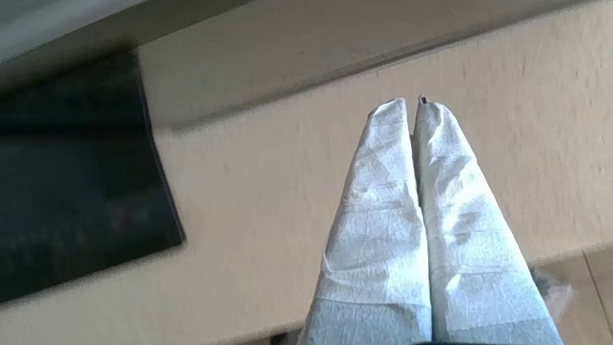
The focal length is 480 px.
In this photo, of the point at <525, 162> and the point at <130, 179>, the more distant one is the point at <130, 179>.
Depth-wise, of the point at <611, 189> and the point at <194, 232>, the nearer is the point at <611, 189>.
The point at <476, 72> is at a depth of 35.4 centimeters.
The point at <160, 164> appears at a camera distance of 48.0 centimeters.
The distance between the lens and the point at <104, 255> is 52.1 centimeters.
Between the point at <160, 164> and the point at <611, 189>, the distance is 39.7 centimeters.
